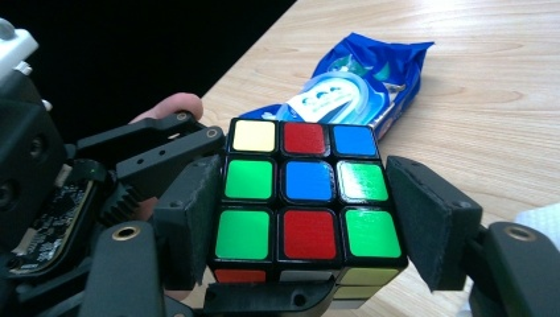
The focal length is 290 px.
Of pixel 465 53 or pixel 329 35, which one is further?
pixel 329 35

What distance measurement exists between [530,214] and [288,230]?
0.176 meters

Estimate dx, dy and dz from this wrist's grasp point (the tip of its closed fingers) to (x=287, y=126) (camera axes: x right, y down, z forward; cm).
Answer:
(-0.6, -2.0, 0.5)

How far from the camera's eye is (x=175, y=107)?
144 mm

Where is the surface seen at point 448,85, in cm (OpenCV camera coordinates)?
(16.0, -6.9, 26.9)

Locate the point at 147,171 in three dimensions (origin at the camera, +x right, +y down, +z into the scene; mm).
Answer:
(-57, 5, 123)

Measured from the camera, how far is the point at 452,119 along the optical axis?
0.244 meters

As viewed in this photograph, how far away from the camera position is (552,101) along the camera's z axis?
8.46 inches

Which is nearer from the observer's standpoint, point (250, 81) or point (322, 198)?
point (322, 198)

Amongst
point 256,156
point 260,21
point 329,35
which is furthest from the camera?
point 260,21

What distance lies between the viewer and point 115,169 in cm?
13.6

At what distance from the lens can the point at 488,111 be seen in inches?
9.19

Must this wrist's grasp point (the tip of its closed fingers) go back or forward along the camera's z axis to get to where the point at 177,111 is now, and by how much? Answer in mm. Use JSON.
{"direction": "forward", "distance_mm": 32}

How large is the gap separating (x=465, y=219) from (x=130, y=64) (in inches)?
34.95

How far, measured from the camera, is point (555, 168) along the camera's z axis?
186 mm

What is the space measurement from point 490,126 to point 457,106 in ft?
0.112

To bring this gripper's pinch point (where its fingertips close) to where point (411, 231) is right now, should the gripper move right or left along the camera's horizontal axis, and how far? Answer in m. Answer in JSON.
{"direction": "right", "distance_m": 0.029}

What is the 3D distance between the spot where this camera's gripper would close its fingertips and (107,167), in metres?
0.092

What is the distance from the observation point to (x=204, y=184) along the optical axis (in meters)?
0.079

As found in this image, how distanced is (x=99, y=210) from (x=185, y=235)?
69mm

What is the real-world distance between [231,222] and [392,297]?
0.149 m

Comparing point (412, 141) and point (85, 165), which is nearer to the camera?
point (85, 165)

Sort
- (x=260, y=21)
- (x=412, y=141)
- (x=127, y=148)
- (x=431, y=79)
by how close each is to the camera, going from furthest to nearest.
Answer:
1. (x=260, y=21)
2. (x=431, y=79)
3. (x=412, y=141)
4. (x=127, y=148)

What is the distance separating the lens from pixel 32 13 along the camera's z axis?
0.622 meters

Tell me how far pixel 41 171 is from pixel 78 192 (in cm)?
1.6

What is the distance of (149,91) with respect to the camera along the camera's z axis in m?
0.836

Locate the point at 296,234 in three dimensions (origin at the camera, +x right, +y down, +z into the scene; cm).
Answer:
(0.5, 2.2, 8.4)
